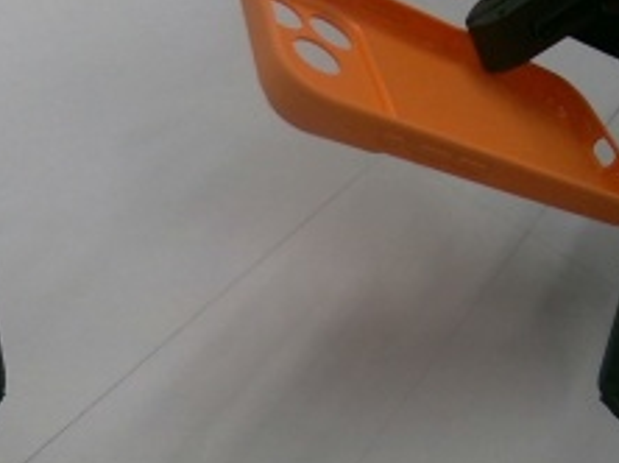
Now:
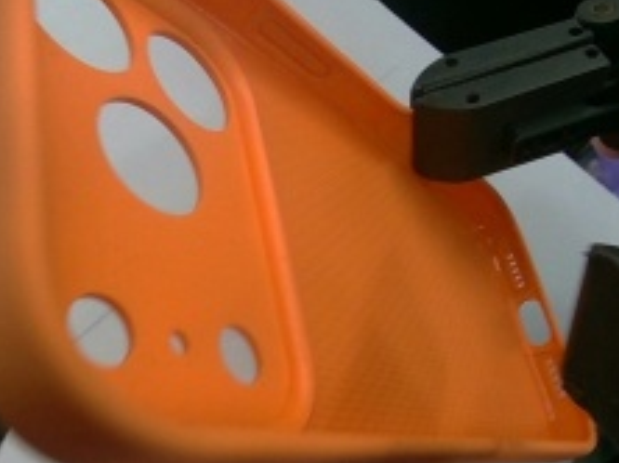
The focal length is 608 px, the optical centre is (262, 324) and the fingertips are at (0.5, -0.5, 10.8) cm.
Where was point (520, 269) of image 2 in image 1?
[587, 121]
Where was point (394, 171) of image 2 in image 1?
[465, 67]
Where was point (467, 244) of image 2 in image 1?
[532, 104]
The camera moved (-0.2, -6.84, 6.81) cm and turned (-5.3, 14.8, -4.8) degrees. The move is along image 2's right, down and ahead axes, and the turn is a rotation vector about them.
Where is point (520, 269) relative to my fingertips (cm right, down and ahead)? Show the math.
In image 1: (587, 121)
Lens distortion: small
Without the rotation = (587, 121) rotated by (5.3, -14.8, 4.8) degrees = (429, 100)
Shift in y = 100 - 269 = -169 px
Pixels from centre = 100 - 324 = -224 px
Depth = (focal length × move down - pixels from centre × move ahead) / shift = (608 × (-6.84) - (-224) × 6.81) / (-169) = (-4158.72 - (-1525.44)) / (-169) = -2633.28 / (-169) = 15.6 cm
Right of the camera = (x - centre x) × depth / focal length = (520 - 262) × 15.6 / 608 = 6.6 cm
Down from the camera = (y - centre y) × depth / focal length = (269 - 324) × 15.6 / 608 = -1.4 cm
Offset = (right, down, depth) - fingertips = (6.6, -1.4, 15.6) - (0.5, -0.5, 10.8) = (6.1, -0.9, 4.8) cm
Between the fingers? no
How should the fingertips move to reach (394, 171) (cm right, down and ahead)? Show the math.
In image 1: (465, 67)
Lens distortion: small
Without the rotation = (465, 67) rotated by (5.3, -14.8, 4.8) degrees = (328, 26)
Shift in y = 26 - 171 = -145 px
Pixels from centre = 26 - 324 = -298 px
Depth = (focal length × move down - pixels from centre × move ahead) / shift = (608 × (-6.84) - (-298) × 6.81) / (-145) = (-4158.72 - (-2029.38)) / (-145) = -2129.34 / (-145) = 14.7 cm
Right of the camera = (x - centre x) × depth / focal length = (394 - 262) × 14.7 / 608 = 3.2 cm
Down from the camera = (y - centre y) × depth / focal length = (171 - 324) × 14.7 / 608 = -3.7 cm
Offset = (right, down, depth) - fingertips = (3.2, -3.7, 14.7) - (0.5, -0.5, 10.8) = (2.7, -3.2, 3.9) cm
Between the fingers? no
